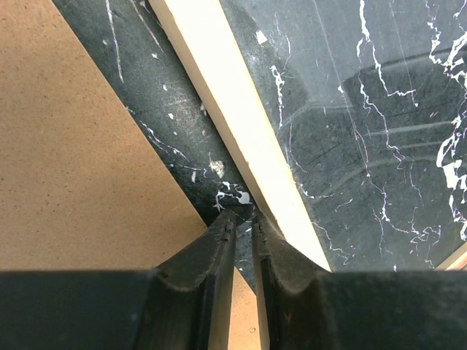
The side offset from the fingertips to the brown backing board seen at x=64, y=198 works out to 6 cm left.
